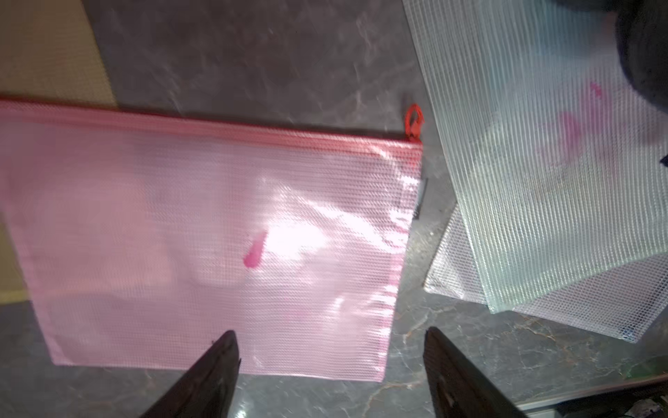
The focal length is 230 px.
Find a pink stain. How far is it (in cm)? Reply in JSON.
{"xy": [254, 257], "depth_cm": 21.0}
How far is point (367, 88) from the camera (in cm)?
17.6
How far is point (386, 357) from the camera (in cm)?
24.8
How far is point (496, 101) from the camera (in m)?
0.180
